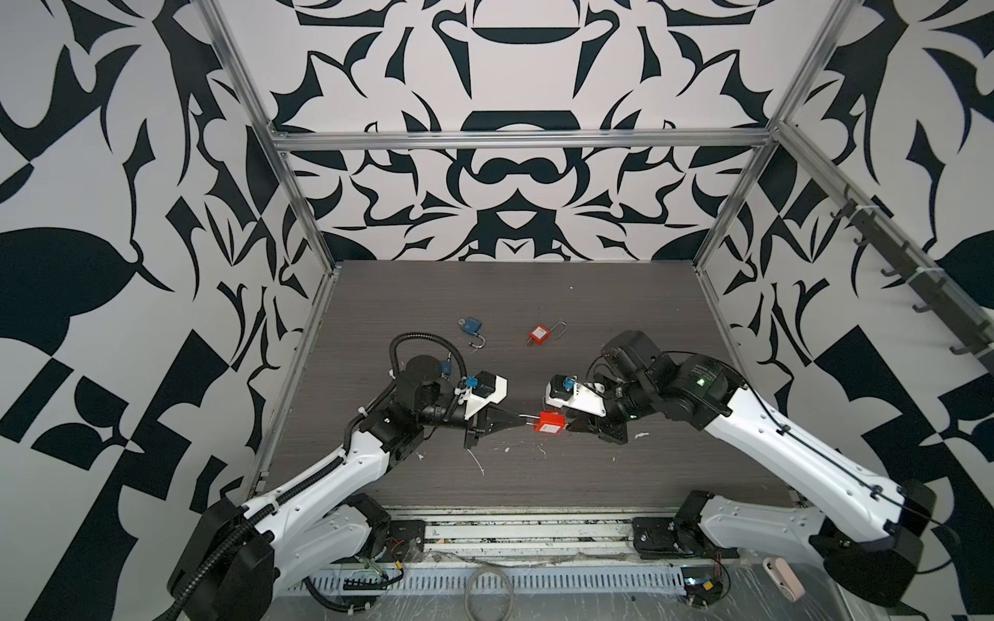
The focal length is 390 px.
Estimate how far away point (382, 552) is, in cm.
72.8
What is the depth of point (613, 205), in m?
1.142
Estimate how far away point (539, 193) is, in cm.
110.4
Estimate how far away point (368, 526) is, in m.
0.630
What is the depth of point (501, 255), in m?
1.276
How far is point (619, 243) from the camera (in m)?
1.247
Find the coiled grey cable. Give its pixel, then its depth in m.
(508, 581), 0.712 m
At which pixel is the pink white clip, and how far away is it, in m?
(778, 570), 0.695 m
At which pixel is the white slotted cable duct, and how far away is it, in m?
(359, 578), 0.740 m
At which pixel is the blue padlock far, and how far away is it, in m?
(471, 325), 1.078 m
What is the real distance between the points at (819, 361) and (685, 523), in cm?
46.6
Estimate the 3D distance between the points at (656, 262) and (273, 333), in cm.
114.2
